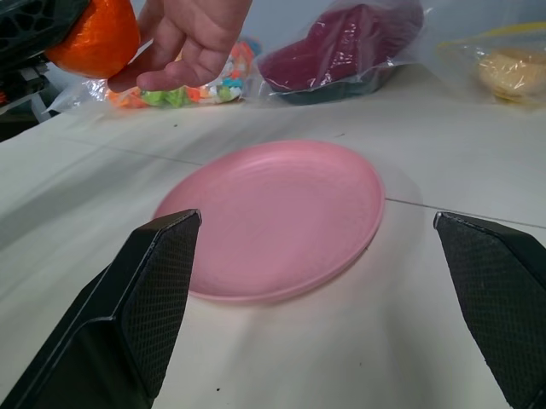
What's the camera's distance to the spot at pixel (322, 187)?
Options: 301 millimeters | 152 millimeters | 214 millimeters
301 millimeters

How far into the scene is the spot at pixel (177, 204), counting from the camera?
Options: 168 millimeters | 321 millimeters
321 millimeters

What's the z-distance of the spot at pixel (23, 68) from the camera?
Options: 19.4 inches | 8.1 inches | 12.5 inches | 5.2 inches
8.1 inches

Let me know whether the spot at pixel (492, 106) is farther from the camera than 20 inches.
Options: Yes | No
No

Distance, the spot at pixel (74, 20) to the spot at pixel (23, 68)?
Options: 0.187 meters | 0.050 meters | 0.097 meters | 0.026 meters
0.050 meters

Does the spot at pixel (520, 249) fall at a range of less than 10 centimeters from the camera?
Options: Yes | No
Yes

